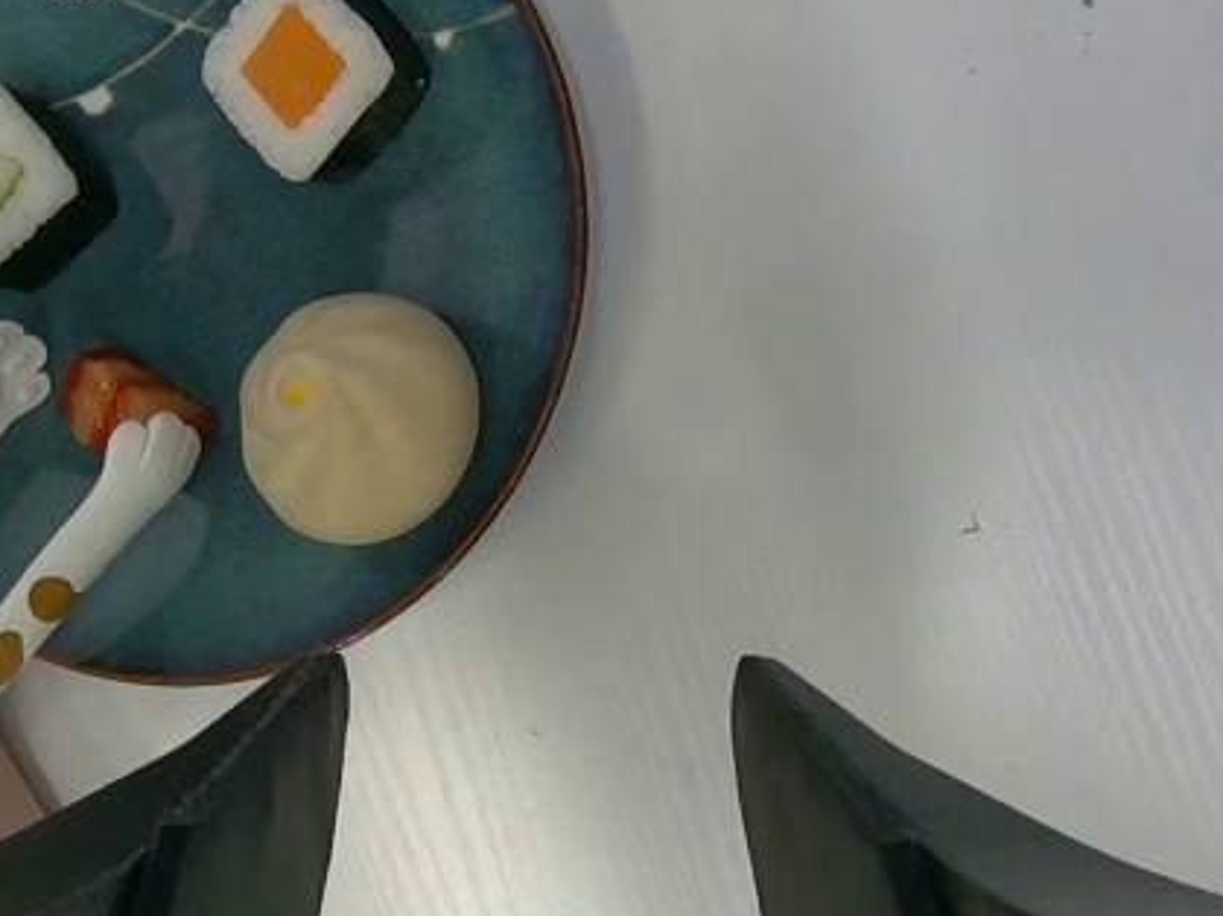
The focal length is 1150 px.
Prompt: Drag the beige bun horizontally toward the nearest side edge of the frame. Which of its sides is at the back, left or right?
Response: Right.

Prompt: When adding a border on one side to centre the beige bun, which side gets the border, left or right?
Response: Left.

